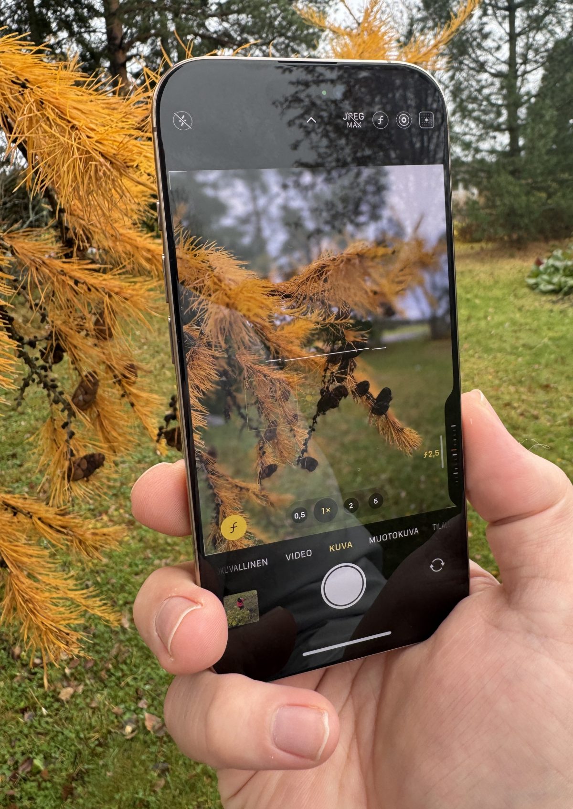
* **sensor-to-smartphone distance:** 18.0 cm
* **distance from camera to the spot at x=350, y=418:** 18.6 cm
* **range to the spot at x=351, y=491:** 18.8 cm
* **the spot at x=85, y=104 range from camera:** 19.3 cm
